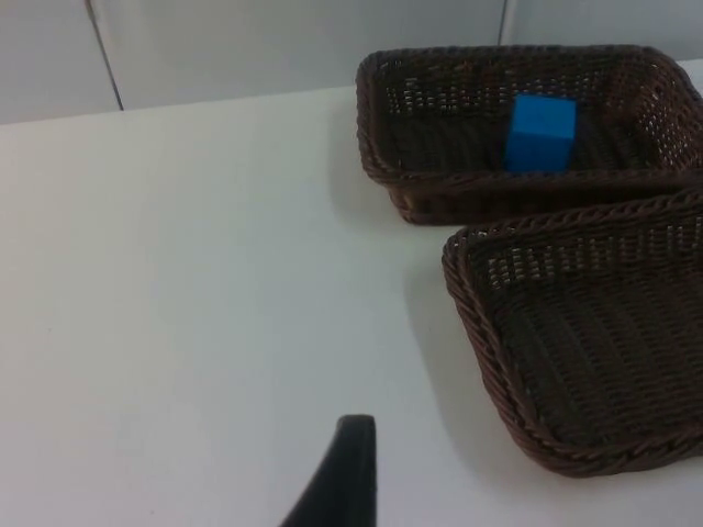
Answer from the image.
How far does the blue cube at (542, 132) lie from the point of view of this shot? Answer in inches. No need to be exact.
22 inches

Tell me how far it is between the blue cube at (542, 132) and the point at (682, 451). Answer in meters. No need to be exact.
0.28 meters

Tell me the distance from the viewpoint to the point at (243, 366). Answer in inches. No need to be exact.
19 inches

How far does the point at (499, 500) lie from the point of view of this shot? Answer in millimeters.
415 millimeters

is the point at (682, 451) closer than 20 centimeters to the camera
nope

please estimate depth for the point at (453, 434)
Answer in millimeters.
445 millimeters

